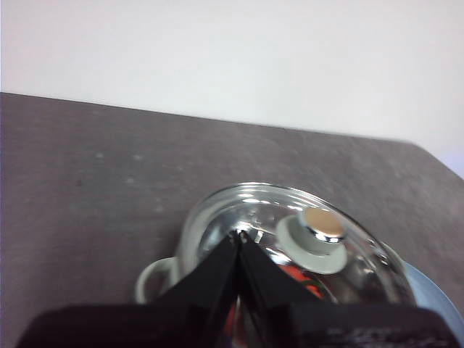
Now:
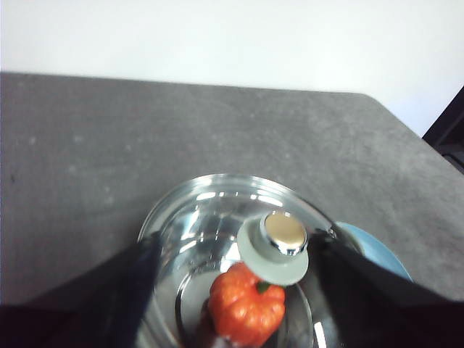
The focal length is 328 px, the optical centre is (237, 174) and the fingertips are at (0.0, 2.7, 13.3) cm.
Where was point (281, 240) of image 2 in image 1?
[319, 230]
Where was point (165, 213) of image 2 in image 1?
[208, 211]
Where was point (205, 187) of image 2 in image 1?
[247, 193]
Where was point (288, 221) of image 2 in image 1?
[326, 215]
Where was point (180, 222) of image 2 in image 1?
[222, 226]
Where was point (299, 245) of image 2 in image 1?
[336, 236]
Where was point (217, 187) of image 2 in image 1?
[258, 194]
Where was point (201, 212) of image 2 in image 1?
[243, 218]
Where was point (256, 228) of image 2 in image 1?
[296, 222]
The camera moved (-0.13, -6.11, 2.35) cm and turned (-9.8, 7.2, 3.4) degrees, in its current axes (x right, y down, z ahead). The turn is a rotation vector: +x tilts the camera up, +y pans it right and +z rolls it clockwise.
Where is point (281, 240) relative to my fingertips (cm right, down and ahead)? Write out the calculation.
In image 1: (319, 230)
Lens distortion: small
With the camera's turn undone = (319, 230) rotated by (9.8, -7.2, -3.4) degrees = (277, 169)
Parallax in y = 169 − 240 = -71 px
Pixels from centre = 169 − 174 = -5 px
Depth = (focal length × move down − pixels from centre × move ahead) / parallax = (328 × (-6.11) − (-5) × 2.35) / (-71) = (-2004.08 − (-11.75)) / (-71) = -1992.33 / (-71) = 28.1 cm
Right of the camera = (x − centre x) × depth / focal length = (281 − 237) × 28.1 / 328 = 3.8 cm
Down from the camera = (y − centre y) × depth / focal length = (240 − 174) × 28.1 / 328 = 5.7 cm
Offset = (right, down, depth) − fingertips = (3.8, 5.7, 28.1) − (0.0, 2.7, 13.3) = (3.8, 3.0, 14.8) cm
Between the fingers? no
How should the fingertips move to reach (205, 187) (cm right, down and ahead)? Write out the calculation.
In image 1: (247, 193)
Lens distortion: small
With the camera's turn undone = (247, 193) rotated by (9.8, -7.2, -3.4) degrees = (205, 137)
Parallax in y = 137 − 187 = -50 px
Pixels from centre = 137 − 174 = -37 px
Depth = (focal length × move down − pixels from centre × move ahead) / parallax = (328 × (-6.11) − (-37) × 2.35) / (-50) = (-2004.08 − (-86.95)) / (-50) = -1917.13 / (-50) = 38.3 cm
Right of the camera = (x − centre x) × depth / focal length = (205 − 237) × 38.3 / 328 = -3.7 cm
Down from the camera = (y − centre y) × depth / focal length = (187 − 174) × 38.3 / 328 = 1.5 cm
Offset = (right, down, depth) − fingertips = (-3.7, 1.5, 38.3) − (0.0, 2.7, 13.3) = (-3.7, -1.2, 25.0) cm
Between the fingers? no
